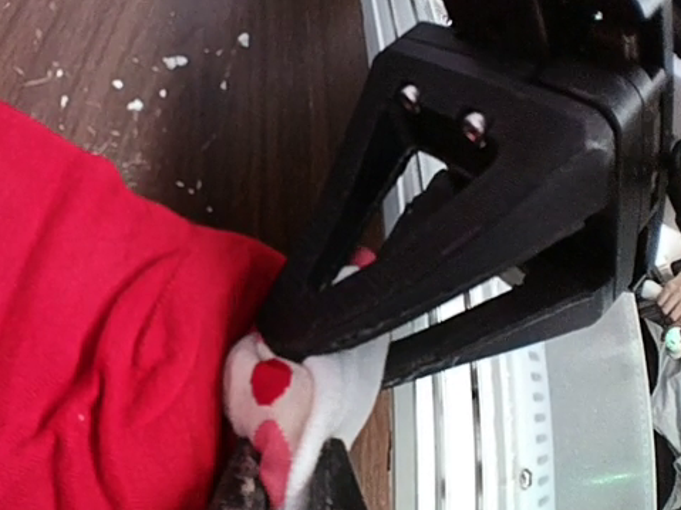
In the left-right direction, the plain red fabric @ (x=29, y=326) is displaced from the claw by 5 cm left.
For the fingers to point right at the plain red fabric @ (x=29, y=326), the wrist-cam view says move up.
